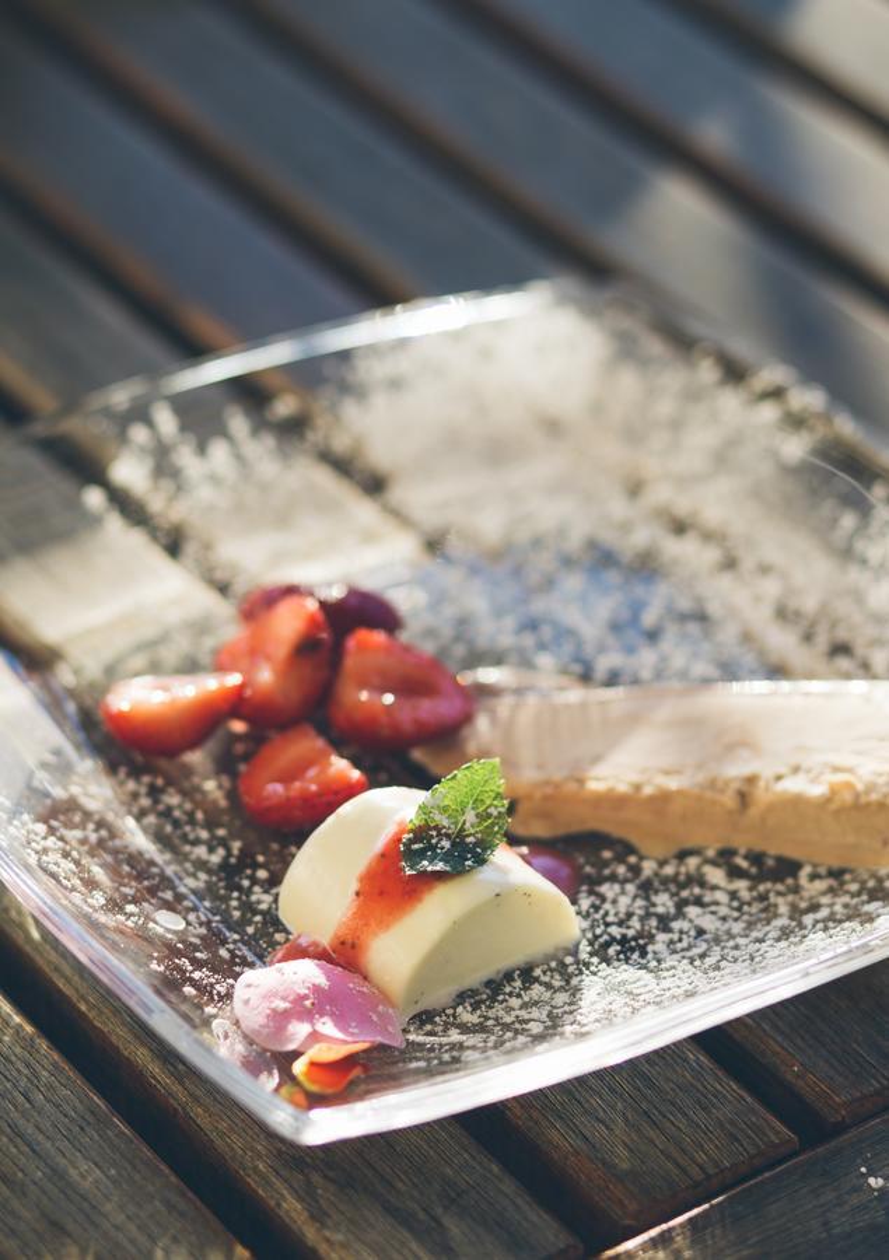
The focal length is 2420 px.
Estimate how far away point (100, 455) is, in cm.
65.8
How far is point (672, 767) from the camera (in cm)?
59.0
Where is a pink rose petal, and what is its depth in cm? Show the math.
Position in the image: (312, 1007)
Edge pixels: (234, 998), (398, 1018)
Size in the image = √((398 - 234)² + (1018 - 998)²) = 165 px
True size ≈ 3.5 cm
Distance from the camera = focal length × true size / size in the image = 2420 × 3.5 / 165 = 51.3 cm
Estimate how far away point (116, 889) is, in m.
0.541
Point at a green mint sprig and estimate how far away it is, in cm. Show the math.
Position in the image: (458, 821)
Edge pixels: (415, 874), (500, 769)
Size in the image = √((500 - 415)² + (874 - 769)²) = 135 px
True size ≈ 3.0 cm
Distance from the camera = focal length × true size / size in the image = 2420 × 3.0 / 135 = 53.8 cm
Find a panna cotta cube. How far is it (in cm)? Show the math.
Position in the image: (419, 907)
Edge pixels: (290, 868), (573, 944)
Size in the image = √((573 - 290)² + (944 - 868)²) = 293 px
True size ≈ 6.4 cm
Distance from the camera = focal length × true size / size in the image = 2420 × 6.4 / 293 = 52.9 cm
